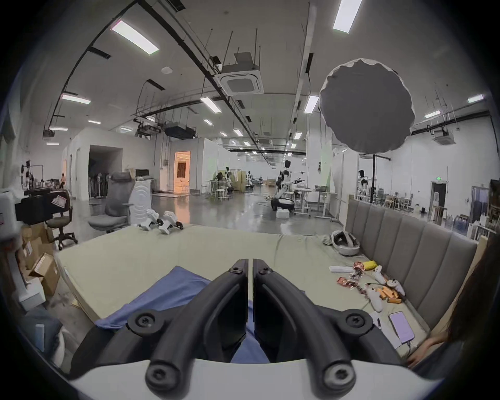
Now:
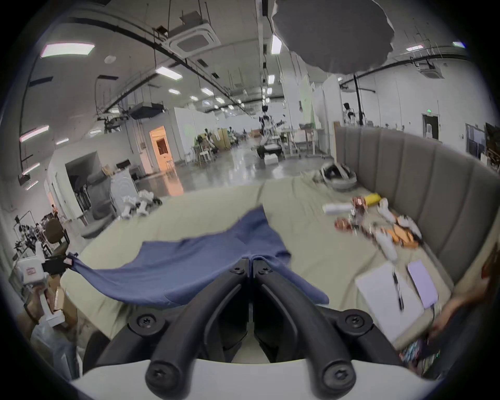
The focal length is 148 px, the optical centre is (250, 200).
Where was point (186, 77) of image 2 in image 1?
[223, 114]
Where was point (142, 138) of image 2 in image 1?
[166, 156]
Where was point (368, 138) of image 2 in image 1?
[374, 215]
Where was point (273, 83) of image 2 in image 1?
[299, 139]
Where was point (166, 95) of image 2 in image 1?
[200, 123]
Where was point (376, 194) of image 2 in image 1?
[373, 262]
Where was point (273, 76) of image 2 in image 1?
[299, 133]
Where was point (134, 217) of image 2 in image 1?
[153, 231]
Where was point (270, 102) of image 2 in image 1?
[291, 156]
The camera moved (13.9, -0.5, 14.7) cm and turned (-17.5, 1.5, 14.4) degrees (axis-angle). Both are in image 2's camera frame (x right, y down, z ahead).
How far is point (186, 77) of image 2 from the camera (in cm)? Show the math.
In image 1: (223, 114)
Lens distortion: too large to triangulate
Depth ≈ 518.6 cm
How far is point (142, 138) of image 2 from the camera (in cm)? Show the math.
In image 1: (166, 156)
Lens distortion: too large to triangulate
Depth ≈ 600.0 cm
